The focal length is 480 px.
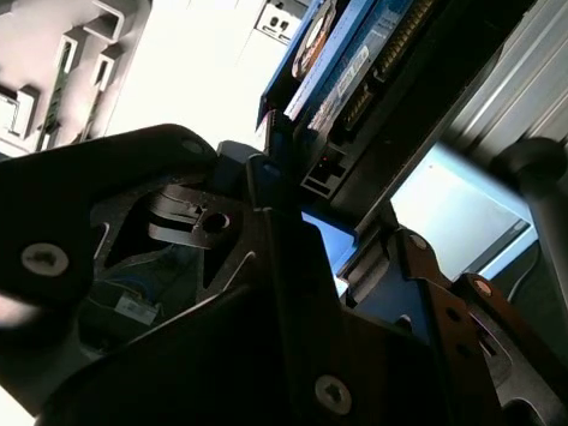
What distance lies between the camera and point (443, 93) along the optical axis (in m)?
0.116

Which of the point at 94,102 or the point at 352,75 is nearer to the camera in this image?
the point at 352,75

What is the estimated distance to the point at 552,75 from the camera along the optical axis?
0.451 m

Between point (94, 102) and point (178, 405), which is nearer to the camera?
point (178, 405)

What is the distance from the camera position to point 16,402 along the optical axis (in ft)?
0.202

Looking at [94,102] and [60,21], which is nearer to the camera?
[60,21]

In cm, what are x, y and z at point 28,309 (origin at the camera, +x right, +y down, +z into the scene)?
(-3.4, 1.3, 6.3)

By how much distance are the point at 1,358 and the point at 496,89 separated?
49.0 cm

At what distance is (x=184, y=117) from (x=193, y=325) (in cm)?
45.2

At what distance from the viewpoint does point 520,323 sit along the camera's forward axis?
0.116 metres

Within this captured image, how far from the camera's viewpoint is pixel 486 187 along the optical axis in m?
0.487

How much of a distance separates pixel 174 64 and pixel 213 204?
15.71 inches

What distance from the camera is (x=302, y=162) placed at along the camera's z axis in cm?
13.8

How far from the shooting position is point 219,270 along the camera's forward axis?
10.7cm

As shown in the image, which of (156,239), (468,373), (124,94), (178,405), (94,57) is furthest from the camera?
(124,94)

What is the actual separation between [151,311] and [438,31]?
178.7 cm

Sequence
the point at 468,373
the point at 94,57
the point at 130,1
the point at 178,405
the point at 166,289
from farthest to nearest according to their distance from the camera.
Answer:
the point at 166,289 → the point at 94,57 → the point at 130,1 → the point at 468,373 → the point at 178,405

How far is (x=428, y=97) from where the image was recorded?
117 millimetres

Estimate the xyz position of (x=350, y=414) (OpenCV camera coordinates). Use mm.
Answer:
(9, 28, 67)

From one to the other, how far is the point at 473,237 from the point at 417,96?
0.450 meters

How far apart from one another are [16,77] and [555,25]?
0.526 meters

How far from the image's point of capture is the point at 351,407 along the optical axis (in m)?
0.068

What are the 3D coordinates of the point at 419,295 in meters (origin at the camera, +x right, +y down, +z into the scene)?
(0.029, 0.018, 0.103)
